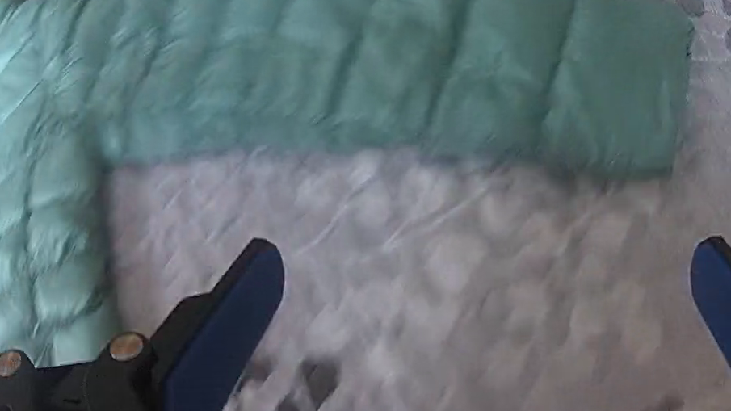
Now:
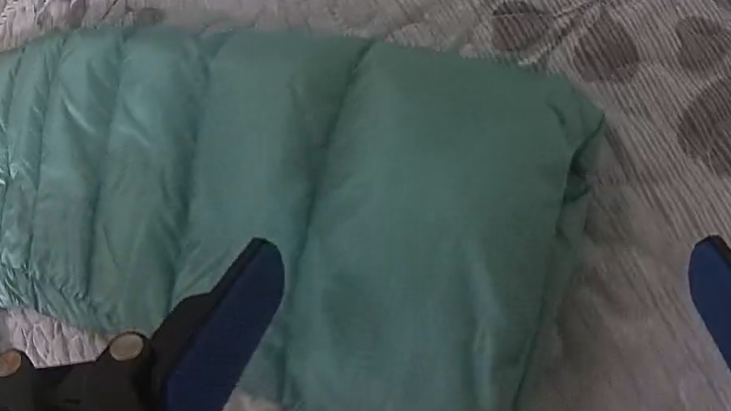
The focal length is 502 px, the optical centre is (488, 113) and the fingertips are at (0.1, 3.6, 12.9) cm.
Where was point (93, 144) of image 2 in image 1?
[356, 15]
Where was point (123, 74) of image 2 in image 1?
out of view
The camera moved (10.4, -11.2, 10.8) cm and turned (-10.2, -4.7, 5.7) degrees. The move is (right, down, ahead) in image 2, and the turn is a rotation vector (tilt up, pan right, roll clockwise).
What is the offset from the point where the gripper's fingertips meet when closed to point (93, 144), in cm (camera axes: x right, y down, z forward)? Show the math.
Match in image 1: (356, 15)
Lens distortion: too large to triangulate
Estimated depth ≈ 14.8 cm
Right of the camera ≈ -15.2 cm
Down from the camera ≈ 1.2 cm
Offset = (right, down, depth) − fingertips = (-15.2, 1.2, 14.8) − (0.1, 3.6, 12.9) = (-15.3, -2.4, 1.9) cm
Would closing now pinch that exact spot? no
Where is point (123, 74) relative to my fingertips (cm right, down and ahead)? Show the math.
Match in image 1: out of view, so can't triangulate
Estimated depth ≈ 15.2 cm
Right of the camera ≈ -13.7 cm
Down from the camera ≈ -1.5 cm
Offset = (right, down, depth) − fingertips = (-13.7, -1.5, 15.2) − (0.1, 3.6, 12.9) = (-13.8, -5.1, 2.3) cm
Would closing now pinch that exact spot? no
